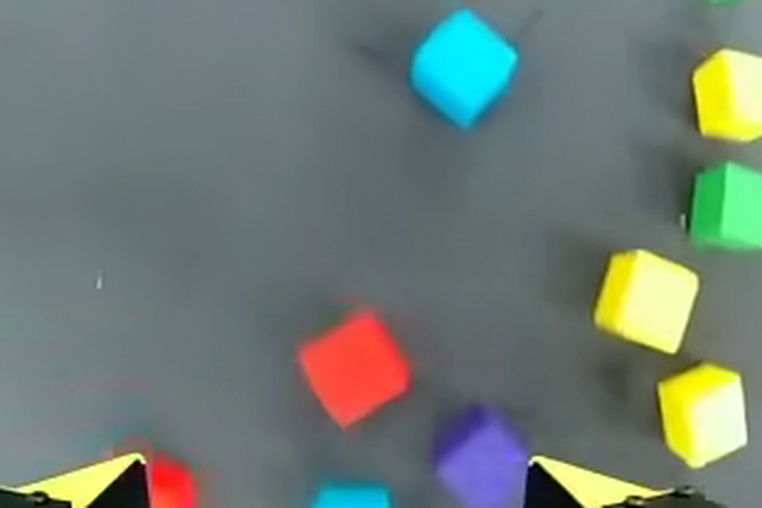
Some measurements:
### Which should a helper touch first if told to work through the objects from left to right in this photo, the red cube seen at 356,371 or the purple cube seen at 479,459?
the red cube

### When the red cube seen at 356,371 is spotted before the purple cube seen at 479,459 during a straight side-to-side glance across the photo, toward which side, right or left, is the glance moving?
right

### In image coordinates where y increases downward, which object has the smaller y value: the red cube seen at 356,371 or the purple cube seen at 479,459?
the red cube

